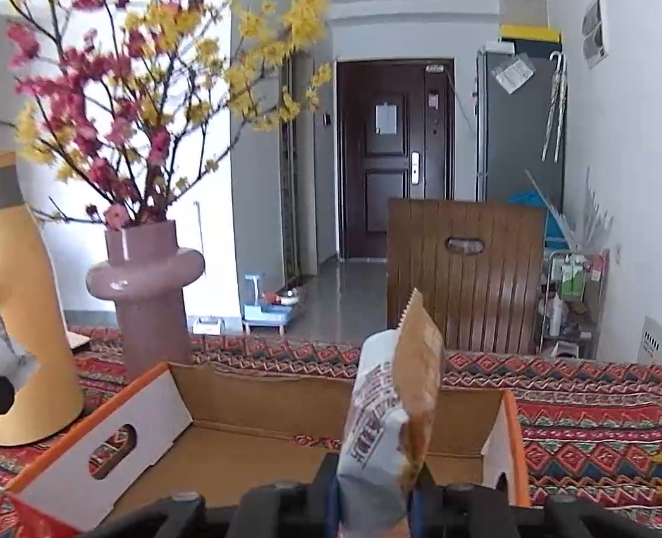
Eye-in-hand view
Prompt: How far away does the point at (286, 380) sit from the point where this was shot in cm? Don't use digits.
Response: forty-one centimetres

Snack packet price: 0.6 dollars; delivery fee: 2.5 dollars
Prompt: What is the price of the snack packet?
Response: 0.6 dollars

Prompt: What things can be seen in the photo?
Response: Vase of flowers, packet, cardboard box, chair, door, patterned tablecloth

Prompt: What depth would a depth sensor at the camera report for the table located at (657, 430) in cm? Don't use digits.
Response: thirty-nine centimetres

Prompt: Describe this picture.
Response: A gripper holds a packet over an open cardboard box on a table with a patterned cloth, with a vase of flowers to the left and a dark door in the background.

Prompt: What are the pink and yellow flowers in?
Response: A pink vase

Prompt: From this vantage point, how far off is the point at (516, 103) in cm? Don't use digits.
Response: two hundred seventy-four centimetres

